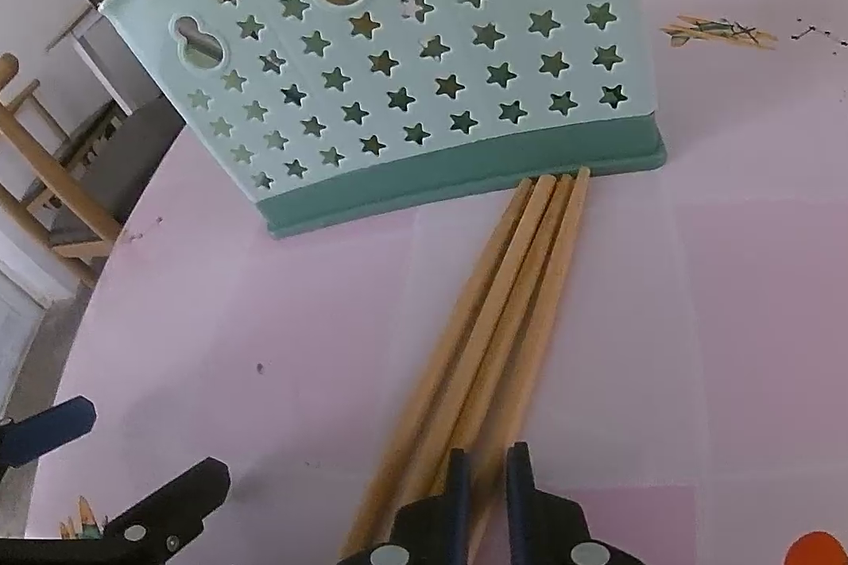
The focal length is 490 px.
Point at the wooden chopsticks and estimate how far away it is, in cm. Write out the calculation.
Location: (514, 296)
Edge pixels: (434, 348), (533, 391)
Size in pixels = sqrt((533 - 434)**2 + (391 - 348)**2) = 108 px
Physical size ~ 3.5 cm
Depth = focal length * physical size / size in pixels = 490 * 3.5 / 108 = 15.9 cm
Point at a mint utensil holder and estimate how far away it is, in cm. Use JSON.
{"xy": [425, 59], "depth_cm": 14.5}
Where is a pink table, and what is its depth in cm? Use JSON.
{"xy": [847, 296], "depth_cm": 12.8}
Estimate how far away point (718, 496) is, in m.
0.11
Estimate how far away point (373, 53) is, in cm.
14.2
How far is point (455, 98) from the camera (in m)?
0.16
